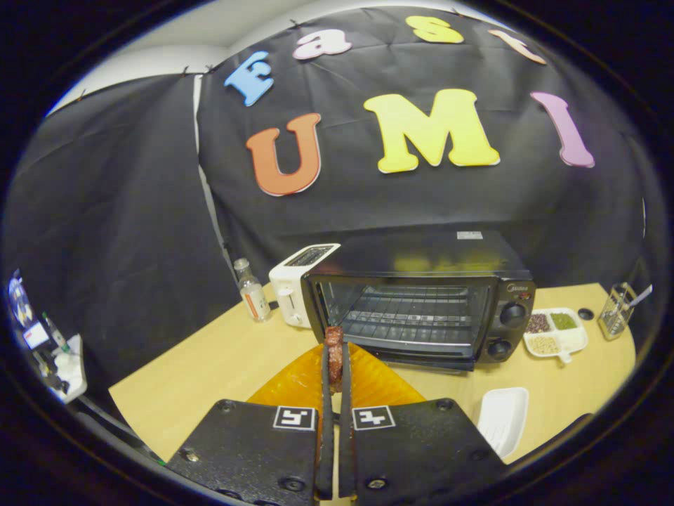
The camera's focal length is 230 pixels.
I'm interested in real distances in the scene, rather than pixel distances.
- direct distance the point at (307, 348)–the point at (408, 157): 603 millimeters
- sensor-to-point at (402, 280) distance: 275 millimeters
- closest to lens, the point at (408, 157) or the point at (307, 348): the point at (307, 348)
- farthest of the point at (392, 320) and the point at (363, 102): the point at (363, 102)
